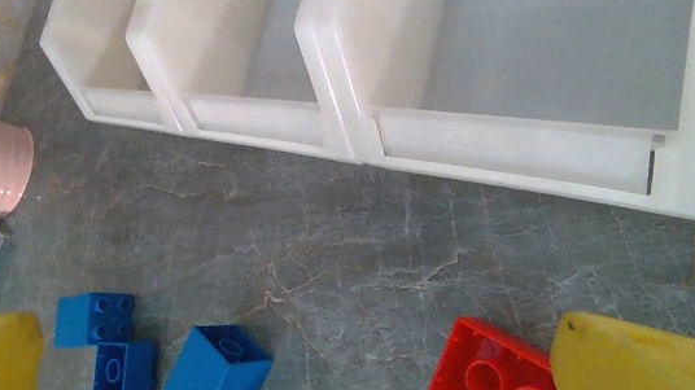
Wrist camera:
Would a small move of the gripper to the camera's right take it farther from the red lego at (492,381)? Format: JSON
=> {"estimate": "no"}
If I tell someone standing where the camera is to look right of the blue lego at (221,371) to find the red lego at (492,381), is that correct advice? Format: JSON
=> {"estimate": "yes"}
If someone looks at this photo as it is, which side, left or right, should they search for the blue lego at (221,371)? Format: JSON
=> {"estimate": "left"}
